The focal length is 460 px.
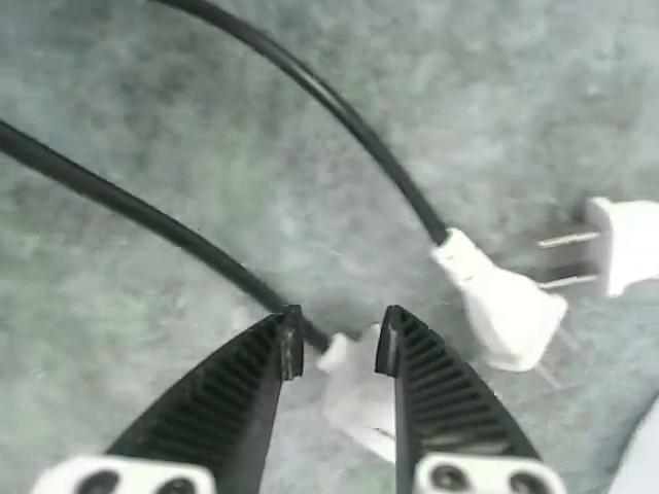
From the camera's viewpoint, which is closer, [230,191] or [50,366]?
[230,191]

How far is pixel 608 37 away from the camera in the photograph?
0.104 metres

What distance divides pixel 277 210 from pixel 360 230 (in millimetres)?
23

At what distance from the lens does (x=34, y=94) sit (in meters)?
0.108

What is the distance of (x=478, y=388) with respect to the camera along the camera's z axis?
0.312 feet

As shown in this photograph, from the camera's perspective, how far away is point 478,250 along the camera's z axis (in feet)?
0.417

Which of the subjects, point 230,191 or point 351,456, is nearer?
point 230,191

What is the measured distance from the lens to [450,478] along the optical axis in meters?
0.074

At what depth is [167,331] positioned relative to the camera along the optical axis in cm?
13.8

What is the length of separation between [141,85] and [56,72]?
19 mm

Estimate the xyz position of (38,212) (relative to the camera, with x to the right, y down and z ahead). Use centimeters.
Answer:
(-7.8, -0.9, 12.1)

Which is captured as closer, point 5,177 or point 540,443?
point 5,177

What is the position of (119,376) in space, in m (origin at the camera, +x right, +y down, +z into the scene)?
(-0.068, 0.040, 0.145)

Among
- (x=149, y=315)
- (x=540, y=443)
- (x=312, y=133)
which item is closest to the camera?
(x=312, y=133)

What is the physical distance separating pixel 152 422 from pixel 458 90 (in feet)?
0.312

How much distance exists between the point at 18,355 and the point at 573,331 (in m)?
0.168

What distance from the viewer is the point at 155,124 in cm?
11.2

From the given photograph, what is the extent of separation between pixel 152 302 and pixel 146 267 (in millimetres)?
11

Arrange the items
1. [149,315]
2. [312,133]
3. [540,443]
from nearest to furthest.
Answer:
1. [312,133]
2. [149,315]
3. [540,443]

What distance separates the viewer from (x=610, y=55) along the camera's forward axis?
0.106m

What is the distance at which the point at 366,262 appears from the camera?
0.422 ft

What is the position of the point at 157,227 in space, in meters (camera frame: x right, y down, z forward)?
(-0.048, -0.005, 0.123)

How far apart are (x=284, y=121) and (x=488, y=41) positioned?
5.0cm
